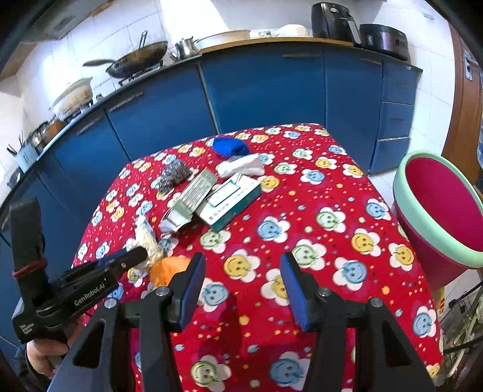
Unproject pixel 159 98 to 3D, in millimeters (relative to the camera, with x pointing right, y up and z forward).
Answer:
(-285, 384, 512)

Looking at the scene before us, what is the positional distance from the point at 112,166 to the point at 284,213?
751 millimetres

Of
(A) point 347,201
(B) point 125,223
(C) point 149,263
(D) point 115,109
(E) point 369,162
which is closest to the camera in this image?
(C) point 149,263

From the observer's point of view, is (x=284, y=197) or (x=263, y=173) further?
(x=263, y=173)

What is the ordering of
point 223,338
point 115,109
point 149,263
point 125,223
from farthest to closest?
point 115,109 > point 125,223 > point 149,263 > point 223,338

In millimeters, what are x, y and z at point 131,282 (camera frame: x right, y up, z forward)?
(-149, -99, 204)

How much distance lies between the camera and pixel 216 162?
359 mm

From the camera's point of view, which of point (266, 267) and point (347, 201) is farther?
point (347, 201)

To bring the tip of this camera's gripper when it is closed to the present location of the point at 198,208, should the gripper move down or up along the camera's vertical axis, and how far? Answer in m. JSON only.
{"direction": "up", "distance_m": 0.038}

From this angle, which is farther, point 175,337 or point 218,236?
point 218,236

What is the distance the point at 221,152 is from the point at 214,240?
7.31 inches

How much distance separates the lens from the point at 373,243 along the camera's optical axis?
174 millimetres

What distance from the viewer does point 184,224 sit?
0.21 metres

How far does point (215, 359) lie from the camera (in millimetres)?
129

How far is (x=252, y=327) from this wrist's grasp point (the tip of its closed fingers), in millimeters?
76

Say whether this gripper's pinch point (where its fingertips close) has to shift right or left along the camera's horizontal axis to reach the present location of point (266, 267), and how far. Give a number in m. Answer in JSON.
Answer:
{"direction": "right", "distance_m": 0.025}

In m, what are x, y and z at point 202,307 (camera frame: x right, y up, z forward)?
(-0.040, -0.101, 0.170)

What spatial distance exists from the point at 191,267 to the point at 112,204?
0.36 metres

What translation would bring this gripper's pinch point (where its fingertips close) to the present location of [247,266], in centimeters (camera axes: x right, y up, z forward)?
(0.5, -2.6, 6.4)

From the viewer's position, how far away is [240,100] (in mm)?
580

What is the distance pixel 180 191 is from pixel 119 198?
17.6 cm

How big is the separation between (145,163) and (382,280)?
538 millimetres

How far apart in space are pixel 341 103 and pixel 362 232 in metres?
0.72

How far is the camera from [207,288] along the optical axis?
7.23 inches

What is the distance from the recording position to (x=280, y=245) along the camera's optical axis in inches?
8.00

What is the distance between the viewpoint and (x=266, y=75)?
524 millimetres

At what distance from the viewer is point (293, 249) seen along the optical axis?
19.6cm
